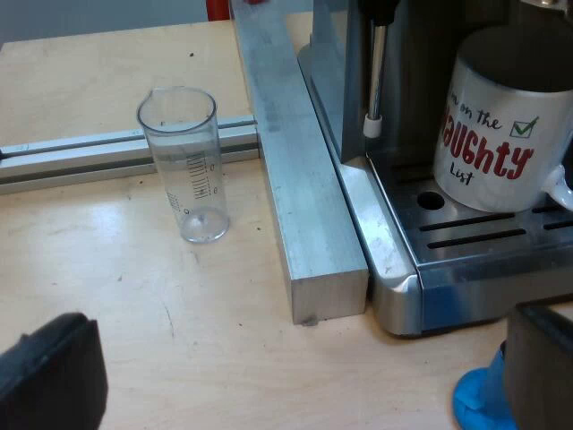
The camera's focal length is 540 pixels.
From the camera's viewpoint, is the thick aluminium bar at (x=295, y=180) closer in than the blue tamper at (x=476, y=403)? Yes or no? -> no
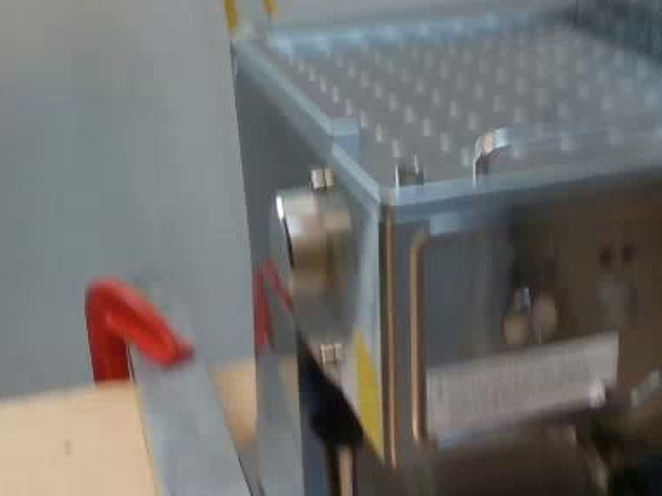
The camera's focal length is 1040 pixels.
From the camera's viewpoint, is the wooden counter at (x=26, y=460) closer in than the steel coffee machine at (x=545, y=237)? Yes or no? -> no
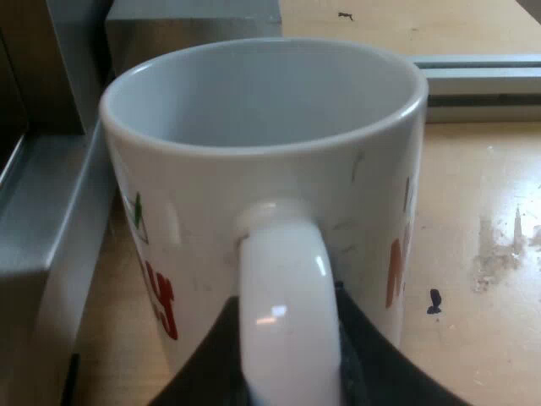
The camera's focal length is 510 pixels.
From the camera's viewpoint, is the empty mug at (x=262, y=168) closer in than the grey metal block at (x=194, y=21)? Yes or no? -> yes
